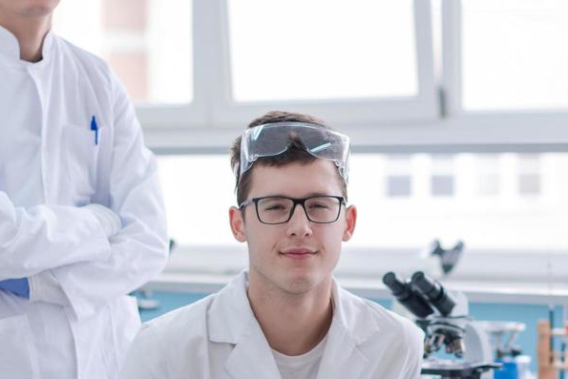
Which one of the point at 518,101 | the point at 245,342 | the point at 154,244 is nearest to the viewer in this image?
the point at 245,342

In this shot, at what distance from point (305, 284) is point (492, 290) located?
1118 millimetres

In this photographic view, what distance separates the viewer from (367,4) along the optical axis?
4.75 meters

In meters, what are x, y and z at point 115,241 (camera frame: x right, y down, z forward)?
(-0.28, 0.09, 2.43)

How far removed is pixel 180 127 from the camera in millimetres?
5001

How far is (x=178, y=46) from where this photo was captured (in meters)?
5.07

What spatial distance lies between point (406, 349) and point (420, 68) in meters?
2.57

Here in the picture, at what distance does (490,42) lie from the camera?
453cm

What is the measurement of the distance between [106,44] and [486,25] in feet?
4.65

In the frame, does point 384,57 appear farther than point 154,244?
Yes

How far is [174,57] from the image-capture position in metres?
5.08

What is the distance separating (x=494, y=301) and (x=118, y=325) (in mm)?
1987

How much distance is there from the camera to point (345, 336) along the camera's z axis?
80.5 inches

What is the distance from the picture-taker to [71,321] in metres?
2.35

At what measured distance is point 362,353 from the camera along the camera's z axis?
6.75 ft

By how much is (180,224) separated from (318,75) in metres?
0.71

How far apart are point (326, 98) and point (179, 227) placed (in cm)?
71

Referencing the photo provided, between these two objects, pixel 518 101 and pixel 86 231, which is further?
pixel 518 101

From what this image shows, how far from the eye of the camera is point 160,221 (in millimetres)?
2517

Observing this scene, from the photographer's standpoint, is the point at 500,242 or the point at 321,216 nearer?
the point at 321,216

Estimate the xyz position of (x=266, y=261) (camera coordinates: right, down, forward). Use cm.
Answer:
(-2, 10, 202)

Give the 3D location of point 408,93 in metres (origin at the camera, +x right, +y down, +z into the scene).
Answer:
(0.39, -0.30, 4.67)

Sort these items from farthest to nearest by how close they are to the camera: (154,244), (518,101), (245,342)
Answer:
(518,101), (154,244), (245,342)
